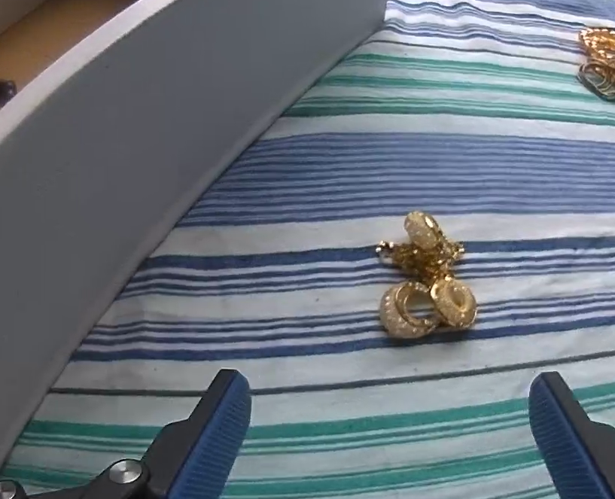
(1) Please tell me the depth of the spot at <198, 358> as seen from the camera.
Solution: 173 mm from the camera.
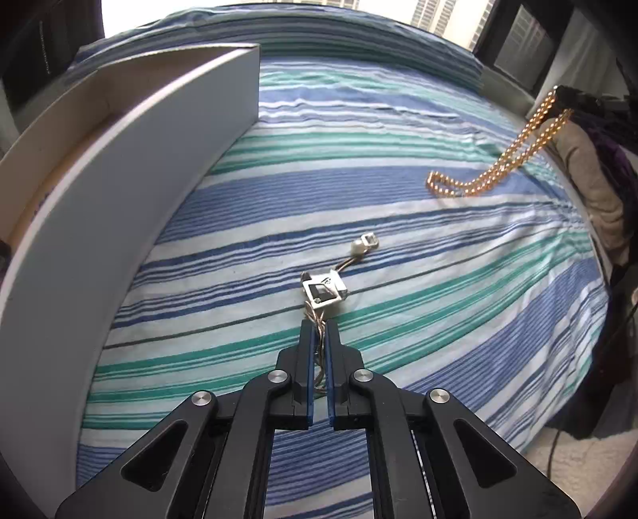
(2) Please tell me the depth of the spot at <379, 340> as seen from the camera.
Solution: 159 mm from the camera.
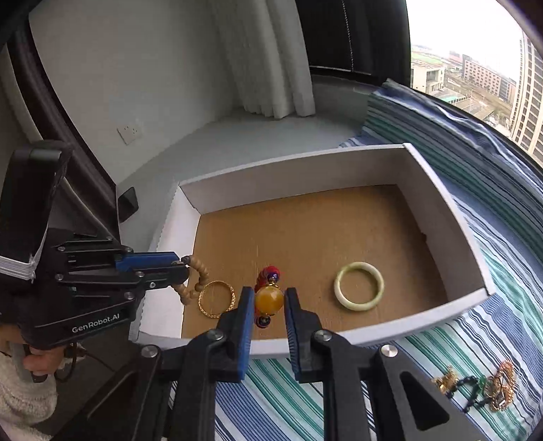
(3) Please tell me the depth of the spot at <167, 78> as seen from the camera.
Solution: 627 mm from the camera.
